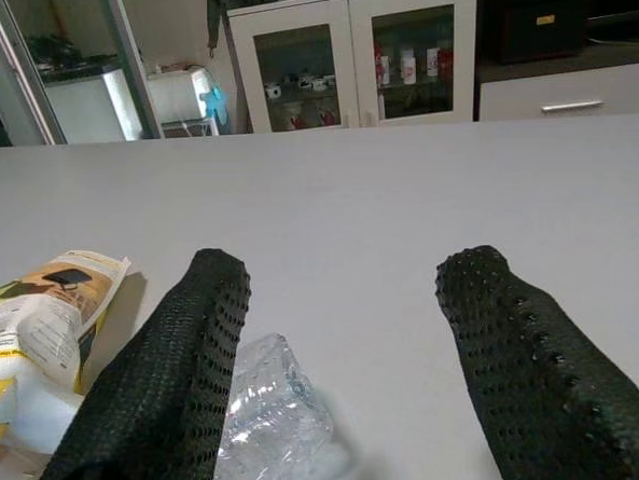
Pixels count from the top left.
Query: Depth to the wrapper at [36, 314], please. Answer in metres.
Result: 0.223 m.
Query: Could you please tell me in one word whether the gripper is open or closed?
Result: Open
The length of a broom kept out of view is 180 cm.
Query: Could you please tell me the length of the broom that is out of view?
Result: It is 180 cm.
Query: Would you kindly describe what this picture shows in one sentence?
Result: Two black, textured gripper fingers reach over a pale surface with a crumpled piece of clear plastic and a printed package on it, and cabinets stand in the background.
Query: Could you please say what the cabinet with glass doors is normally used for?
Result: It is normally used for storing and displaying household items.
